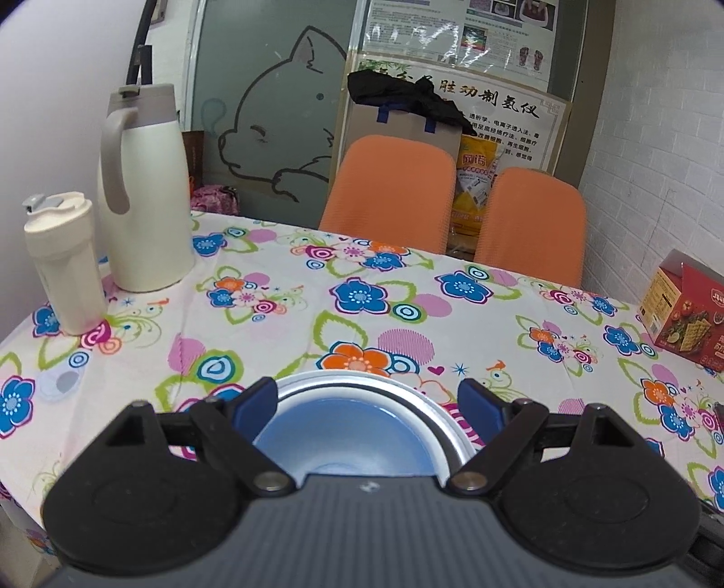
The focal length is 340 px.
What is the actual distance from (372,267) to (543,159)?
3.919ft

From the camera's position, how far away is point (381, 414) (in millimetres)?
201

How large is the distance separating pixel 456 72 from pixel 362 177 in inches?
27.61

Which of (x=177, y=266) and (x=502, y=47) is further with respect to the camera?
(x=502, y=47)

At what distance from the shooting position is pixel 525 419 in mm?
85

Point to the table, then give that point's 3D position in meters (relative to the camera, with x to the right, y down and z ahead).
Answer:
(407,326), at (0.041, 0.031, 0.399)

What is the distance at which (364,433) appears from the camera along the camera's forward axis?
203 millimetres

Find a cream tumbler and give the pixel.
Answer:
(61, 267)

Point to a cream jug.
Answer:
[140, 195]

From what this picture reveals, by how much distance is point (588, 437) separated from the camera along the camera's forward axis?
6.8 centimetres

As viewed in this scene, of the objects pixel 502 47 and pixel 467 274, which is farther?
pixel 502 47

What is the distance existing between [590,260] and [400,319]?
1.080 m

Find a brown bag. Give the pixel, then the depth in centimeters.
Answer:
(403, 122), 110.1 centimeters

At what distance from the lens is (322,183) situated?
1.507 meters

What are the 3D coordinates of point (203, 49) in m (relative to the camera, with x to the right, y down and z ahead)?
(-0.855, -1.262, 1.180)

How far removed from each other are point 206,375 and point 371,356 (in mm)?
167

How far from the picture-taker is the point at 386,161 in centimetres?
92.5

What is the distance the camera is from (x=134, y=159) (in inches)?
10.82

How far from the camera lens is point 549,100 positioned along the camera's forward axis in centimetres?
108.2

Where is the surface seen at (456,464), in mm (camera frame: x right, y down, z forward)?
(49, 96, 177)

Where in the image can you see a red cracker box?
(683, 312)

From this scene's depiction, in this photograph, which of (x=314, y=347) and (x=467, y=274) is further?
(x=467, y=274)

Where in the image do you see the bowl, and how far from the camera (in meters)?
[349, 439], 0.204 meters
